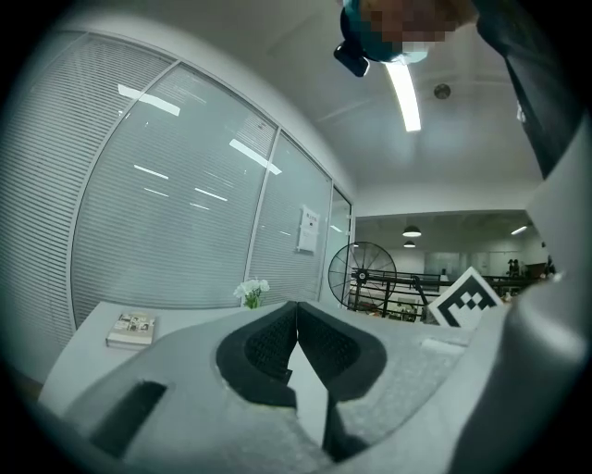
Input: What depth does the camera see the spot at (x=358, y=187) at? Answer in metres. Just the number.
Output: 2.852
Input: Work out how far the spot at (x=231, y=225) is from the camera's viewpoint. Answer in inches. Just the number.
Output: 35.2
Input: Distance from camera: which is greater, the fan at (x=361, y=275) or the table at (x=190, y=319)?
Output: fan
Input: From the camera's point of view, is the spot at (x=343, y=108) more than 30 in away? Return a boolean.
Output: true
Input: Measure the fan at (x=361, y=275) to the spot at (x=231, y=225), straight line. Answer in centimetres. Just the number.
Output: 141.8
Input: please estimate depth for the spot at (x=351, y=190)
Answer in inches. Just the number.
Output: 103.7
